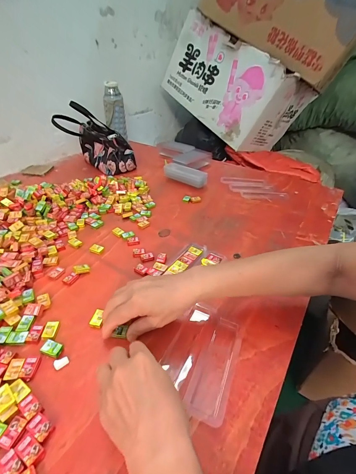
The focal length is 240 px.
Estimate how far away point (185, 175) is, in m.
0.716
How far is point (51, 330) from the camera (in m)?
0.347
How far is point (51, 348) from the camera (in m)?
0.325
